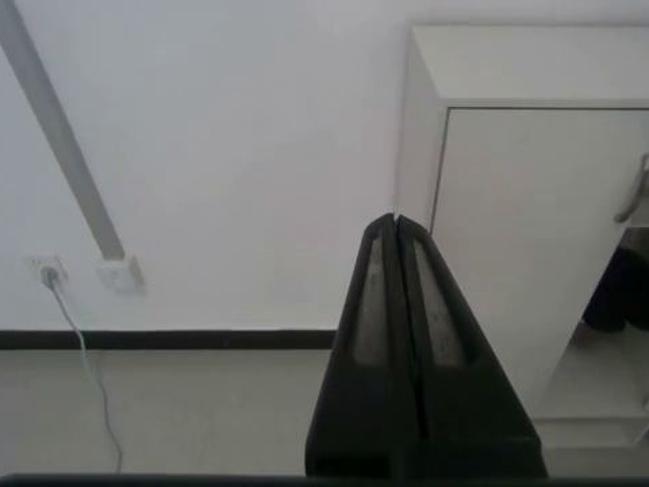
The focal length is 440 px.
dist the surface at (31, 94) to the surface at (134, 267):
36.1 cm.
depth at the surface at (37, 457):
95.9 cm.
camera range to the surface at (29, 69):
69.3 cm.
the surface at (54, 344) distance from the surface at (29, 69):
69.5 cm.
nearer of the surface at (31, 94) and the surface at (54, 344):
The surface at (31, 94).
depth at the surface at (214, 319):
104.6 cm.
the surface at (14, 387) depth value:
107.7 cm.
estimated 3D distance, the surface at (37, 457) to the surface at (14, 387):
20.2 cm.
